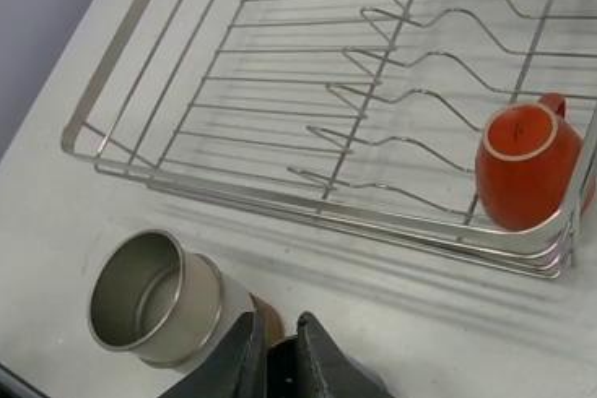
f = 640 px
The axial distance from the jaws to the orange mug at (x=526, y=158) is 0.154 m.
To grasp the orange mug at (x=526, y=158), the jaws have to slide right.
